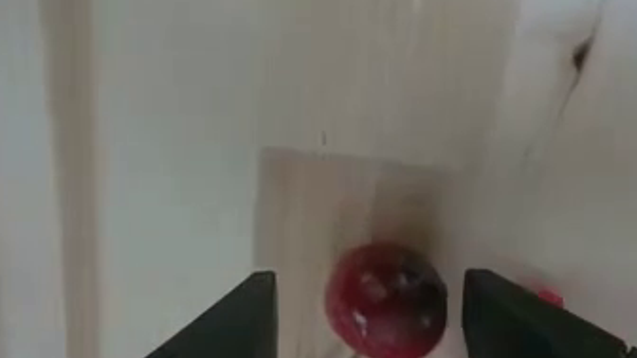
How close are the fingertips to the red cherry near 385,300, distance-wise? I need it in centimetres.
Approx. 0.6 centimetres
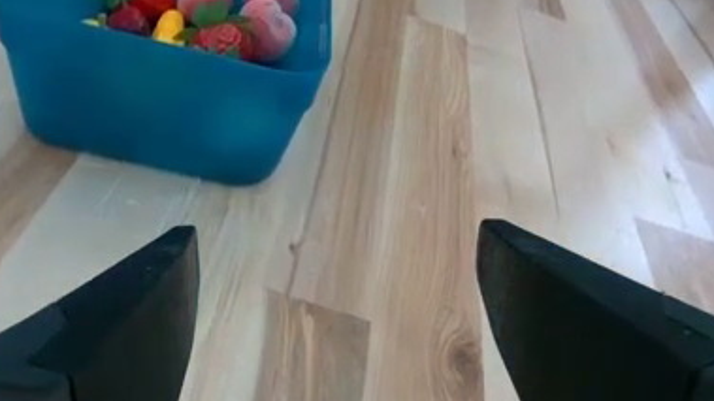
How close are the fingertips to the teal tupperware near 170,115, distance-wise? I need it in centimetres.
Approx. 13.8 centimetres
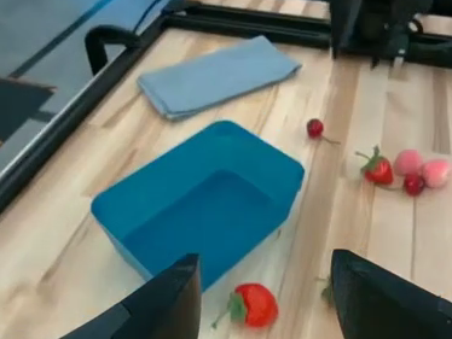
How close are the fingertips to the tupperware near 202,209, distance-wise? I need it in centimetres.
Approx. 33.9 centimetres
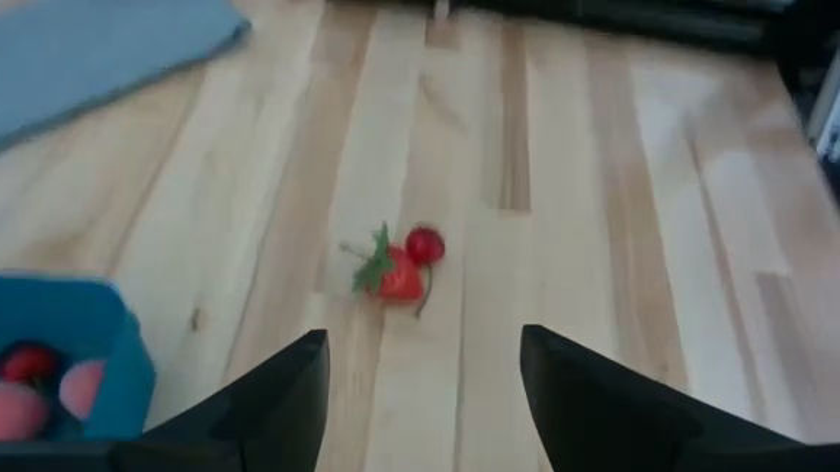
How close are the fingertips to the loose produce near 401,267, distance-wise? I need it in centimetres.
Approx. 14.6 centimetres
